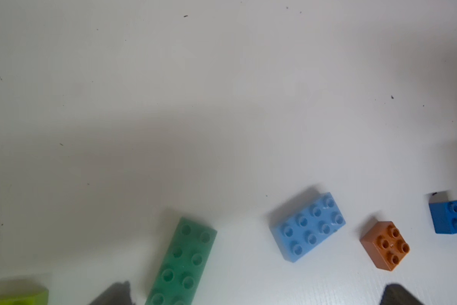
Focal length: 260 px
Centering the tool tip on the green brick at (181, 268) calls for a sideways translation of 5.7 cm to the left.
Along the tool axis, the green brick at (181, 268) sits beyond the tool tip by 7.2 cm.
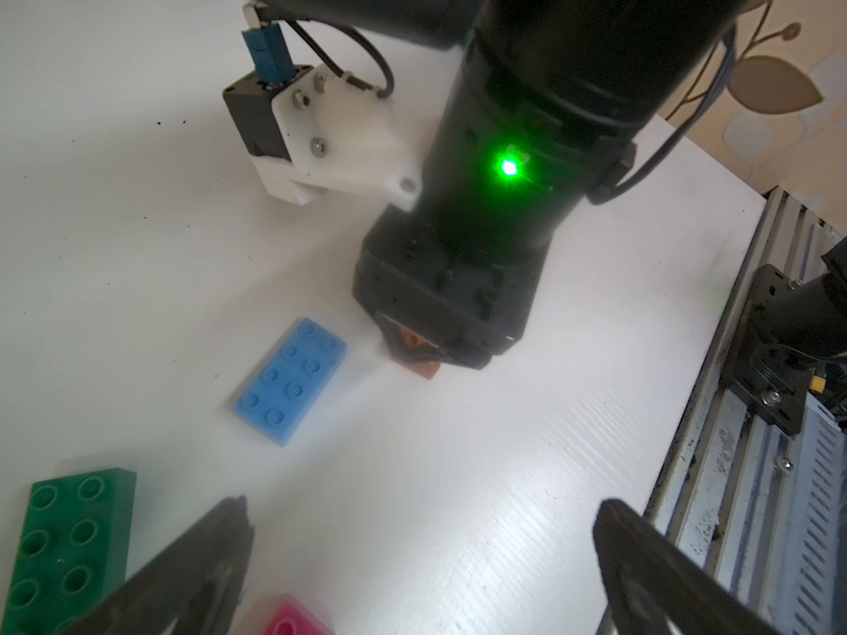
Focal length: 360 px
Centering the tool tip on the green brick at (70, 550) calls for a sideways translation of 14.6 cm to the left.
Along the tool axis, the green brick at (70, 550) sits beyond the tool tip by 2.7 cm.
